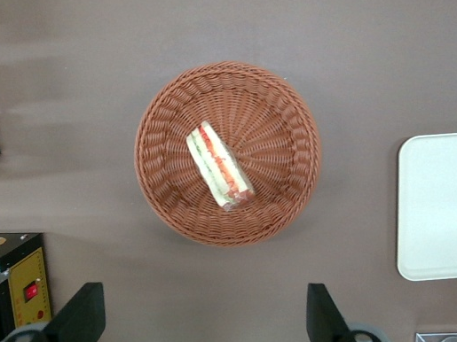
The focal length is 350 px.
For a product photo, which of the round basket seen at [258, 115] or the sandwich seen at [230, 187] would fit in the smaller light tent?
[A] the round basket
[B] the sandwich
B
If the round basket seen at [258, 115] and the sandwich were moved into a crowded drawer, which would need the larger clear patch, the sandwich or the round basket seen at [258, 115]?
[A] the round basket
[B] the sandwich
A
